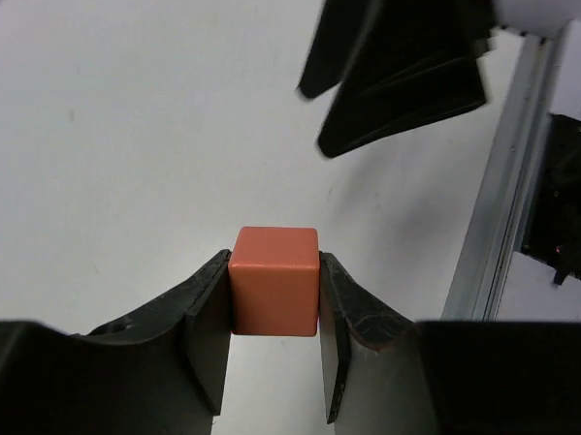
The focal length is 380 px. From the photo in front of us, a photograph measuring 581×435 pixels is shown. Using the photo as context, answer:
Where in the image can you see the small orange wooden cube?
(274, 295)

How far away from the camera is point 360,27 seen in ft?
0.78

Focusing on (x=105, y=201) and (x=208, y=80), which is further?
(x=208, y=80)

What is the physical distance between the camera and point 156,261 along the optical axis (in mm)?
392

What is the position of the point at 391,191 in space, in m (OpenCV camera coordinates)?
(0.115, -0.030, 0.432)

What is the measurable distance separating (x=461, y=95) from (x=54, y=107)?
0.47m

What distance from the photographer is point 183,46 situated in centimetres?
50.3

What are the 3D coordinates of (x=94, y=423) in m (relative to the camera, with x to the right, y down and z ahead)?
(-0.026, 0.027, 0.049)

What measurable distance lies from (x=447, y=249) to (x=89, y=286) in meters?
0.37

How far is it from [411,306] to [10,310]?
396 millimetres

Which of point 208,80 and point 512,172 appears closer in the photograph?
point 512,172

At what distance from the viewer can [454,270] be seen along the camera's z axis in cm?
39.9

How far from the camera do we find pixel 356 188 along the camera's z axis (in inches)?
17.00

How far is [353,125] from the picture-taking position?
18.0 centimetres

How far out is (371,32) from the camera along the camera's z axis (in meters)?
0.15

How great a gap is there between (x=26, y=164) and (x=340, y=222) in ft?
1.19

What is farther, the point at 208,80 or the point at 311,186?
the point at 208,80

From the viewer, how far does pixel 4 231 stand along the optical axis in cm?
39.8
